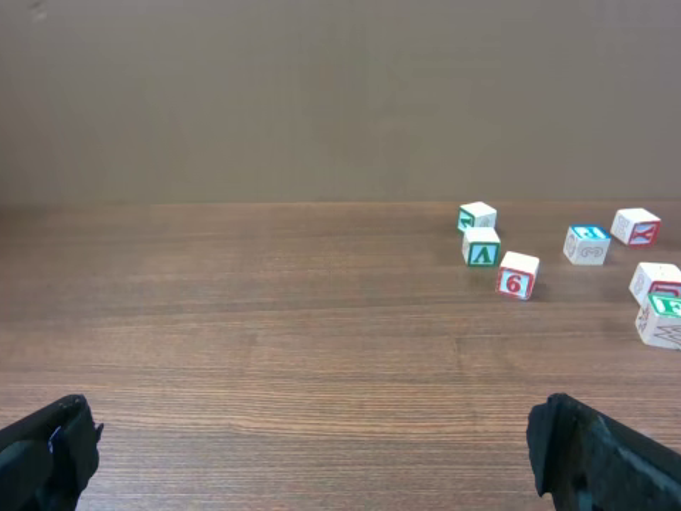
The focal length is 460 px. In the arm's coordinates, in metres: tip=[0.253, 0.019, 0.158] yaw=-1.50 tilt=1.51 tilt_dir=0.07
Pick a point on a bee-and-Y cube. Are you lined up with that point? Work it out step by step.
Bee-and-Y cube: at (657, 278)
Where the gripper would land if lowered vertically: below the picture
Gap right in the picture ≈ 0.282 m
Gap up in the picture ≈ 0.263 m
Picture right, in the arm's axes = (cos(yaw), sin(yaw)) = (cos(-1.50), sin(-1.50)) = (0.071, -0.997)
Picture up, in the arm's axes = (-sin(yaw), cos(yaw)) = (0.997, 0.071)
Move = gap right * picture right + gap up * picture up = 0.282 * (0.071, -0.997) + 0.263 * (0.997, 0.071) = (0.282, -0.262) m
New position = tip + move = (0.253, 0.019) + (0.282, -0.262) = (0.535, -0.243) m
Length of the move = sqrt(0.282^2 + (-0.262)^2) = 0.385 m
Lined up (within 0.02 m)? 0.385 >= 0.02, so no
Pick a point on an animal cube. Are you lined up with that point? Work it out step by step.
Animal cube: at (667, 321)
Where the gripper would land if lowered vertically: below the picture
Gap right in the picture ≈ 0.259 m
Gap up in the picture ≈ 0.210 m
Picture right, in the arm's axes = (cos(yaw), sin(yaw)) = (cos(-1.50), sin(-1.50)) = (0.071, -0.997)
Picture up, in the arm's axes = (-sin(yaw), cos(yaw)) = (0.997, 0.071)
Move = gap right * picture right + gap up * picture up = 0.259 * (0.071, -0.997) + 0.210 * (0.997, 0.071) = (0.228, -0.243) m
New position = tip + move = (0.253, 0.019) + (0.228, -0.243) = (0.481, -0.224) m
Length of the move = sqrt(0.228^2 + (-0.243)^2) = 0.333 m
Lined up (within 0.02 m)? 0.333 >= 0.02, so no
